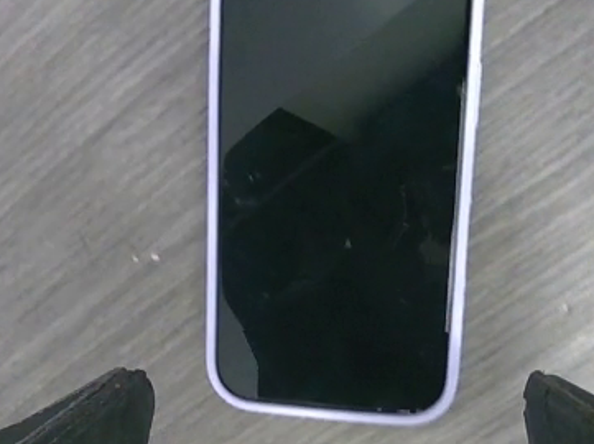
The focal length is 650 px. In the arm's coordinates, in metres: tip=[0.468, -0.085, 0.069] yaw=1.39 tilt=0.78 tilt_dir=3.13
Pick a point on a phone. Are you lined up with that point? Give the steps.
Phone: at (344, 58)
Where the gripper would land, going straight down: (361, 355)
Offset right in the image ≈ -0.004 m
Offset up in the image ≈ 0.084 m
Image right, in the arm's axes = (cos(yaw), sin(yaw)) = (cos(1.39), sin(1.39)) = (0.180, 0.984)
Image up, in the arm's axes = (-sin(yaw), cos(yaw)) = (-0.984, 0.180)
Move = offset right * image right + offset up * image up = -0.004 * (0.180, 0.984) + 0.084 * (-0.984, 0.180) = (-0.083, 0.011) m
Goal = tip + move = (0.468, -0.085) + (-0.083, 0.011) = (0.385, -0.074) m
Distance to move = sqrt((-0.083)^2 + 0.011^2) = 0.084 m
Lined up (within 0.02 m)? 0.084 >= 0.02, so no
